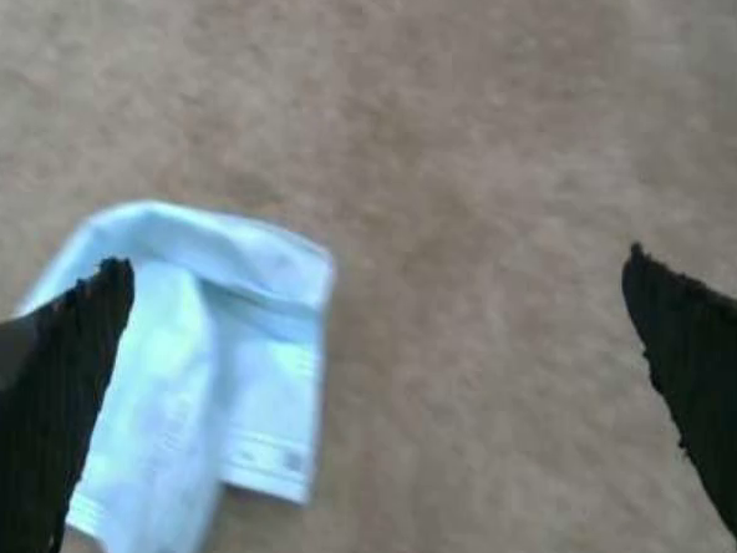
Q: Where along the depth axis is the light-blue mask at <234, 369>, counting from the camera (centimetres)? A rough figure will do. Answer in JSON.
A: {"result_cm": 21}
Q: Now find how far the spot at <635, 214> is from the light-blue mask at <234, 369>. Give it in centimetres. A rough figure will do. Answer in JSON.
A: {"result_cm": 21}
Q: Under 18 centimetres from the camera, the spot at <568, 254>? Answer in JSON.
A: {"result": false}
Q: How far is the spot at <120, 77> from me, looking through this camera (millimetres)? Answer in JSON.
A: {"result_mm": 280}
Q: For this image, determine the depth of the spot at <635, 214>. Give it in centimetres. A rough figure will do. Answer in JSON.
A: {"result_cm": 30}
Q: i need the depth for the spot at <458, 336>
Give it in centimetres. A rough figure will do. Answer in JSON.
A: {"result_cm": 26}
